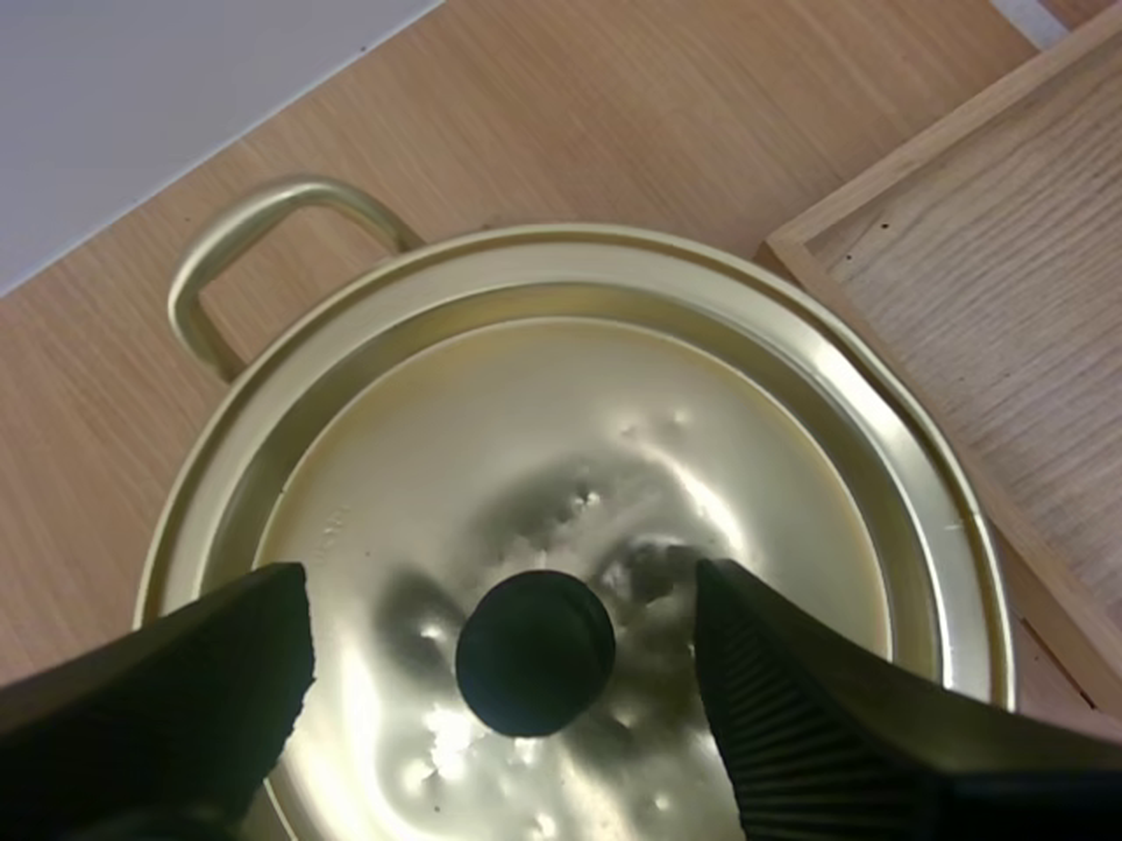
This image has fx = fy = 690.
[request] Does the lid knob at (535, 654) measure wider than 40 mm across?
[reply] No
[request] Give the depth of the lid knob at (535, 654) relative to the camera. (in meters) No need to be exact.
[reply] 0.11 m
